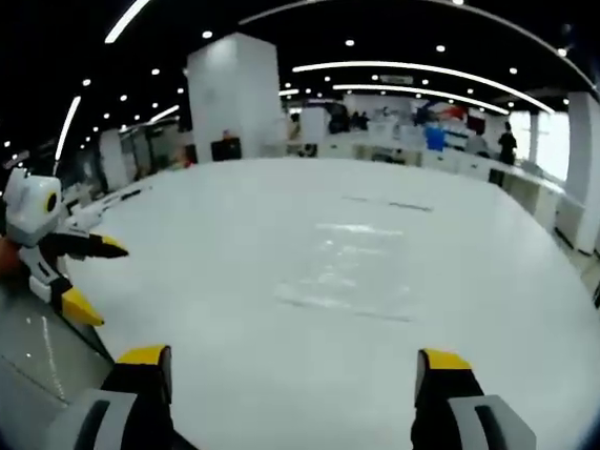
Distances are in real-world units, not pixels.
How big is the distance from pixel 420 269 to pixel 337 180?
0.466 metres

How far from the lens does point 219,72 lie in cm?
226.4

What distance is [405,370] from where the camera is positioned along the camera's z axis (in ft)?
0.507

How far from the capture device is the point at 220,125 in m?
2.570

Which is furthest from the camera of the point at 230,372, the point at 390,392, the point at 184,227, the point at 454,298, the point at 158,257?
the point at 184,227

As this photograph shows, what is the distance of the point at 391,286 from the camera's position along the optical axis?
26.0 cm

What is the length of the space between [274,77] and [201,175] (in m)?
2.664

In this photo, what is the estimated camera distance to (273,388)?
5.91 inches

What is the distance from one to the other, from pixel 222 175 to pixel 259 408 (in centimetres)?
86.4

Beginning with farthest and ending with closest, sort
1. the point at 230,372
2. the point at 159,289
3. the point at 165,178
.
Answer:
the point at 165,178, the point at 159,289, the point at 230,372

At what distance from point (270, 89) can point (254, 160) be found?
7.405ft

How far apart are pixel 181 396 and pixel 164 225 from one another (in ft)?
1.370

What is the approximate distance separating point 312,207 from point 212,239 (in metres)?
0.229

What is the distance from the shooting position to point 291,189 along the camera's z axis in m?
0.626

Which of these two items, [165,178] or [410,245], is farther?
[165,178]

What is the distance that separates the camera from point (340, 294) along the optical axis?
253 millimetres

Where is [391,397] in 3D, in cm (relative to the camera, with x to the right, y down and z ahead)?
(7.9, 14.2, 13.2)

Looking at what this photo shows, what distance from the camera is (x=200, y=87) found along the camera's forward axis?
7.982ft

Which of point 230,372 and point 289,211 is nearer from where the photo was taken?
point 230,372

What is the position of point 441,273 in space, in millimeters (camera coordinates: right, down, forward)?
(209, 67, 273)

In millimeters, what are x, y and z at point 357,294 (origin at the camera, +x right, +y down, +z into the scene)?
(70, 83, 252)

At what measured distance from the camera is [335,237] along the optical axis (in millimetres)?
379

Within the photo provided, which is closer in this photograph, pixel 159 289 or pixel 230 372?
pixel 230 372
